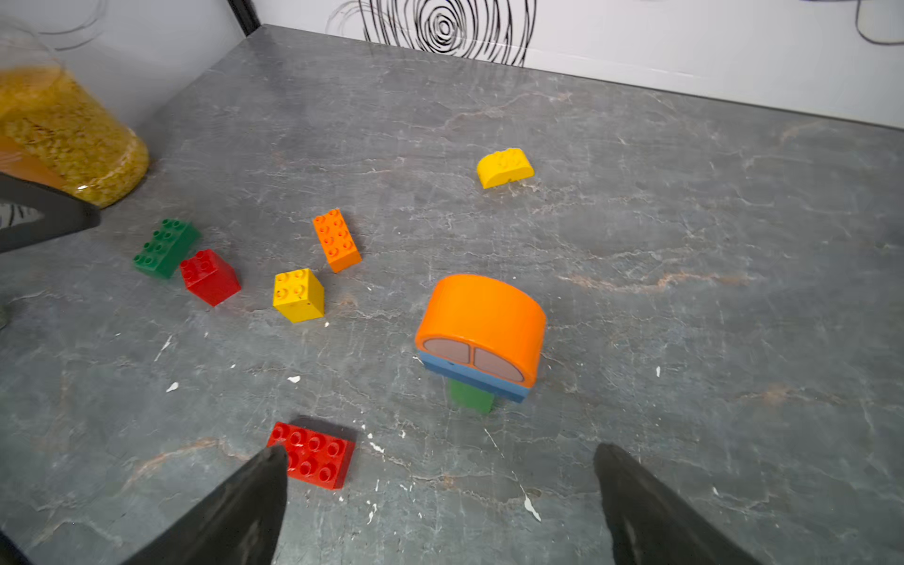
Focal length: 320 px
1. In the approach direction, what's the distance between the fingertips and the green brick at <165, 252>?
Still 25.9 cm.
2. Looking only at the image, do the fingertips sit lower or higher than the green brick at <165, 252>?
The fingertips are lower in the image.
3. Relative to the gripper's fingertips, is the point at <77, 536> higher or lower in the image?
In the image, the point at <77, 536> appears lower than the gripper's fingertips.
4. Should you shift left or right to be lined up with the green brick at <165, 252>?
left
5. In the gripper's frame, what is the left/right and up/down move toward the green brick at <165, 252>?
The gripper should go 30.8 cm left and 4.0 cm down.
